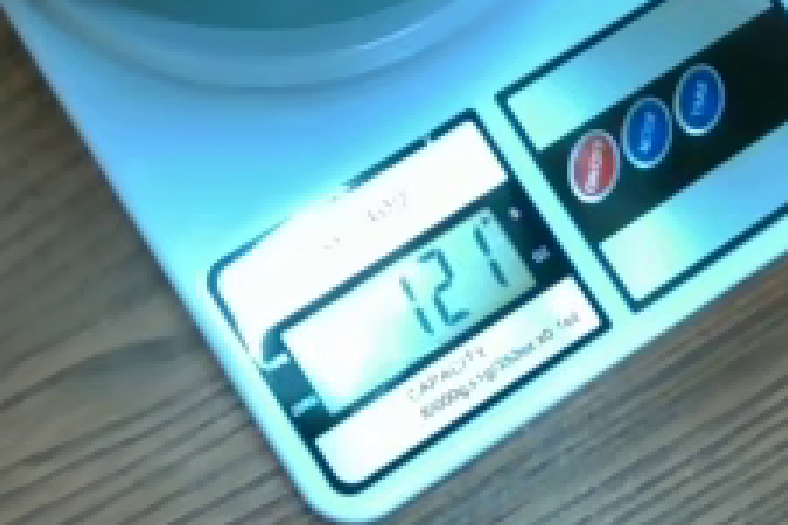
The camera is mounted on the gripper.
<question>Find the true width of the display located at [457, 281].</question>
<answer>around 0.020 m</answer>
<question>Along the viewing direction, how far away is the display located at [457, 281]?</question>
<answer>around 0.240 m</answer>
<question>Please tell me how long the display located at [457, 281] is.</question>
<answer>around 0.051 m</answer>
